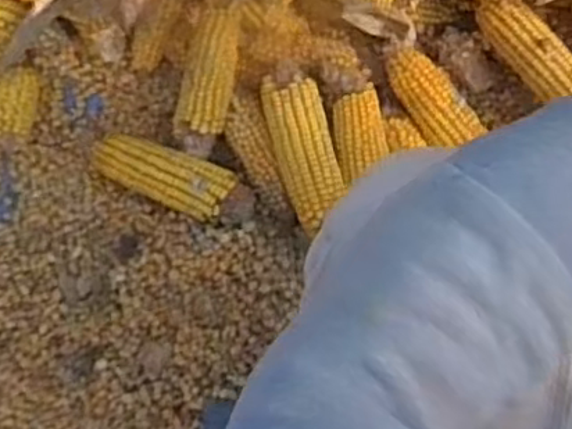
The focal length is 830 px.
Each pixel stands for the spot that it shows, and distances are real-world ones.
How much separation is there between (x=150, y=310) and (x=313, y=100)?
0.822ft

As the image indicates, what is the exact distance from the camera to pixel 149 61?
2.873 feet

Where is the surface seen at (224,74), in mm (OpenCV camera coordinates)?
(-61, -139, 813)

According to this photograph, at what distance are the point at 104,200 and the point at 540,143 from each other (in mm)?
590

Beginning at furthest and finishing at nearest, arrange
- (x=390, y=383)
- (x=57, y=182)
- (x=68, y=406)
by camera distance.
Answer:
(x=57, y=182), (x=68, y=406), (x=390, y=383)

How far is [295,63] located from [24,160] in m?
0.30

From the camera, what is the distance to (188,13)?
0.89 m

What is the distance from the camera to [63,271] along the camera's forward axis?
0.82 metres

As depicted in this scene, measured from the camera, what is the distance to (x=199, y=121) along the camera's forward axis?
0.81m

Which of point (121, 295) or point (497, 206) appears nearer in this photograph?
point (497, 206)

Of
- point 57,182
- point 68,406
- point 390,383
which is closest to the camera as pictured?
point 390,383

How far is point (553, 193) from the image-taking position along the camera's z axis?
0.31 m

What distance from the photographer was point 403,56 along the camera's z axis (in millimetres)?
787

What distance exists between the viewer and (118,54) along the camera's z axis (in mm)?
869

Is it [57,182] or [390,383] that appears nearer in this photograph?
[390,383]

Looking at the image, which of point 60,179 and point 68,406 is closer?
point 68,406

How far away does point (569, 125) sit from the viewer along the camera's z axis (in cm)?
32.3

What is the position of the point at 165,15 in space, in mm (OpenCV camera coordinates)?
(-129, -213, 879)

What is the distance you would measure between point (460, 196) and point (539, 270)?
0.131 ft

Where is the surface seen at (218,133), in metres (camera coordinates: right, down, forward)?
(-0.067, -0.080, 0.820)

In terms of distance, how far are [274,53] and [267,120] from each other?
7.4 centimetres

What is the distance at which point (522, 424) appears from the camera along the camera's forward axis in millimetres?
401

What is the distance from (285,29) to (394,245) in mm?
571
